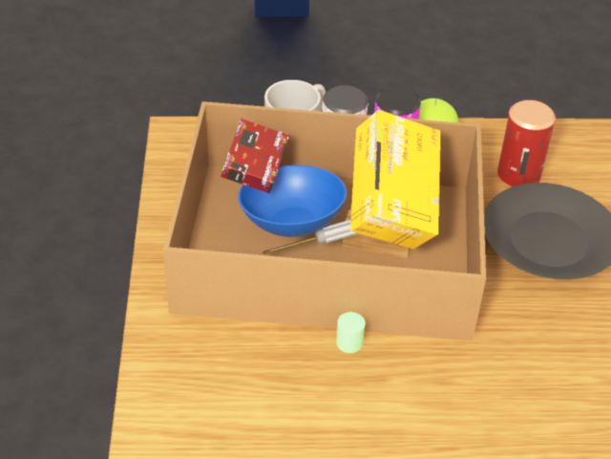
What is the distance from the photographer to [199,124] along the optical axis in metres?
1.508

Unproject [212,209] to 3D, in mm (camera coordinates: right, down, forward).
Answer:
(-135, -28, 1555)

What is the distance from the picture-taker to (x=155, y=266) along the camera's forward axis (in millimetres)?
1477

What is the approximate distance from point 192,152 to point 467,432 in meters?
0.523

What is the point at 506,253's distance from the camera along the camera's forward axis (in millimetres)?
1489

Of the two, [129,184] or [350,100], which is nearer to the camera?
[350,100]

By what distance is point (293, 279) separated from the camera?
4.422 ft

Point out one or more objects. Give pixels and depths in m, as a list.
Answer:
- box [396, 181]: 1.366 m
- cylinder [350, 332]: 1.352 m

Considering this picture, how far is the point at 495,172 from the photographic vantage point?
5.365ft

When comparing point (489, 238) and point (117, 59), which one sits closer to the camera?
point (489, 238)

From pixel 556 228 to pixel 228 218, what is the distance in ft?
1.549

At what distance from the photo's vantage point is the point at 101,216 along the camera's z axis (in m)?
2.671

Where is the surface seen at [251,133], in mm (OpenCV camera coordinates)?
(-75, -133, 1484)

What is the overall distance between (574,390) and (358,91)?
1.737ft

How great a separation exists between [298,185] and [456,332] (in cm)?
30.8

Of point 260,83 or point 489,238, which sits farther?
point 260,83

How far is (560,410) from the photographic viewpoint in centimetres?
132.3

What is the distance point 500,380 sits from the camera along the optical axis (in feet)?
4.442
